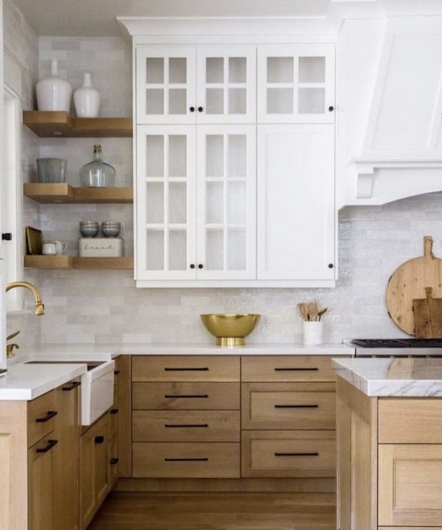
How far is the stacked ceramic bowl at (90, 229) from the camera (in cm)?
415.2
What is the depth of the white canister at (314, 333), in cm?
404.7
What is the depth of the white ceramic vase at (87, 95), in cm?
408.6
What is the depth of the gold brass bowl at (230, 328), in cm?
399.0
